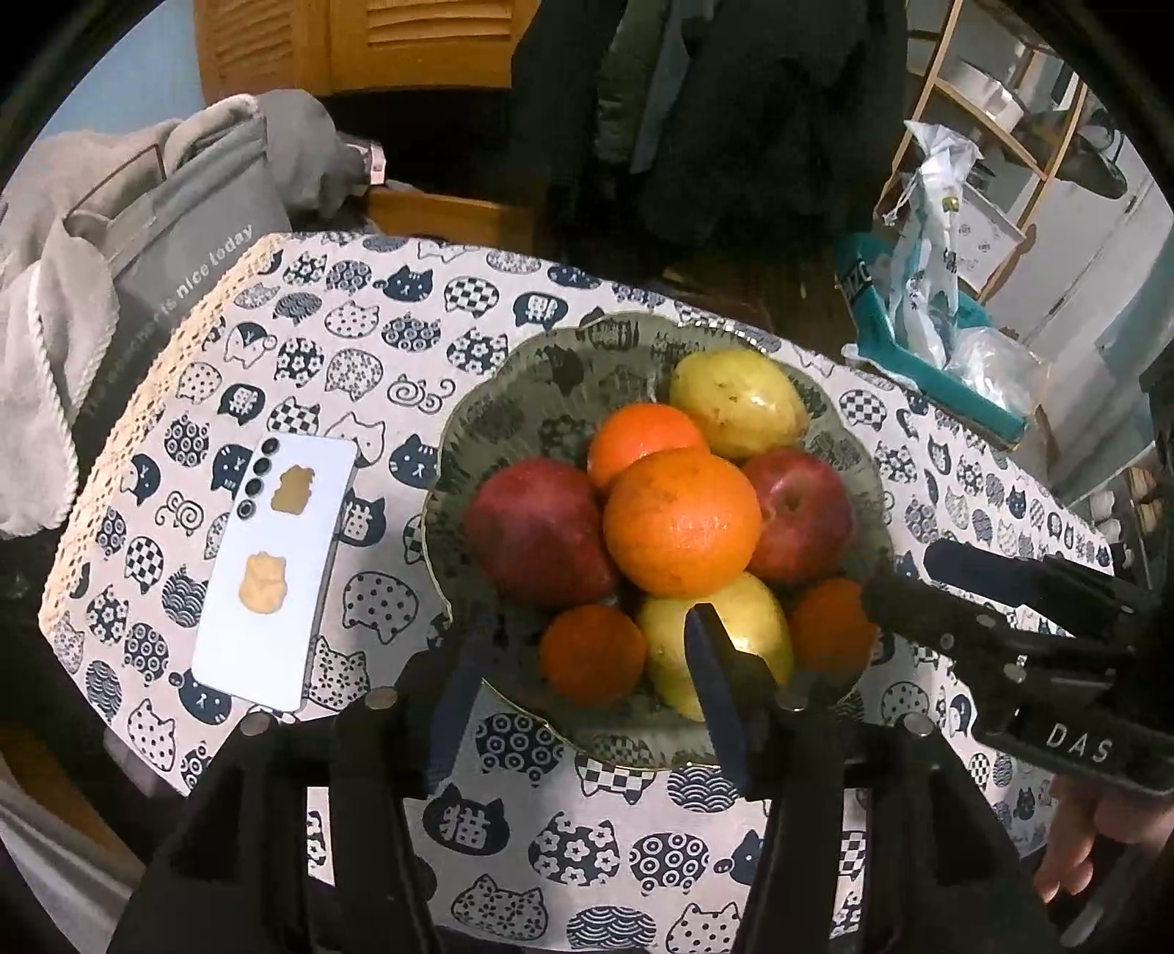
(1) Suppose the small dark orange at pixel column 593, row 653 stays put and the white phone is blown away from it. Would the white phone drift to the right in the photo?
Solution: No
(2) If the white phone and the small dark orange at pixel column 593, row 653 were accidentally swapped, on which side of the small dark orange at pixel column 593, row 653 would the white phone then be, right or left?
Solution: Right
